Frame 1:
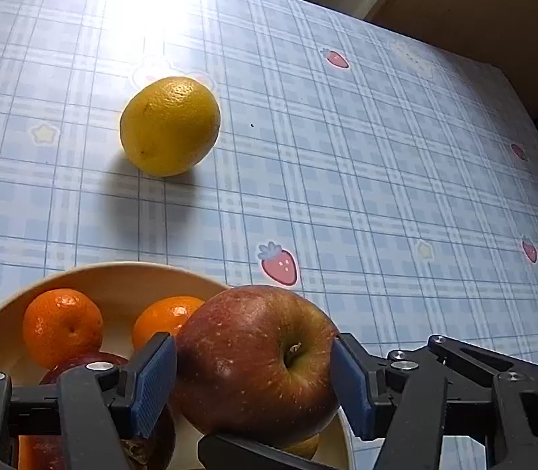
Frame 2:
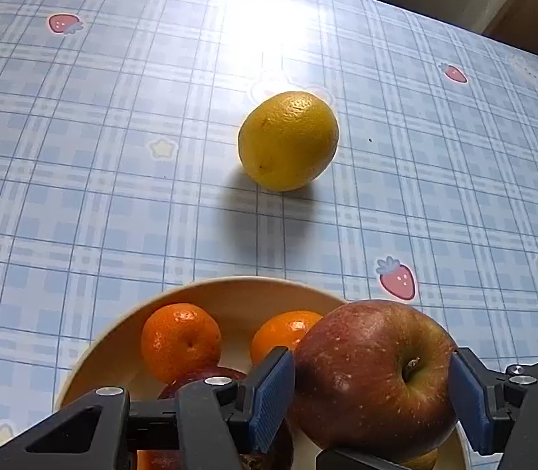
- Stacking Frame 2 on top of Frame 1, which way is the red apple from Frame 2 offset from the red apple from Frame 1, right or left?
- right
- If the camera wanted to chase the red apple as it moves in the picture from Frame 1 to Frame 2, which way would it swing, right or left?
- right
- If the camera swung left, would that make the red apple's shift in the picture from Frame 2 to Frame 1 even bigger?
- no
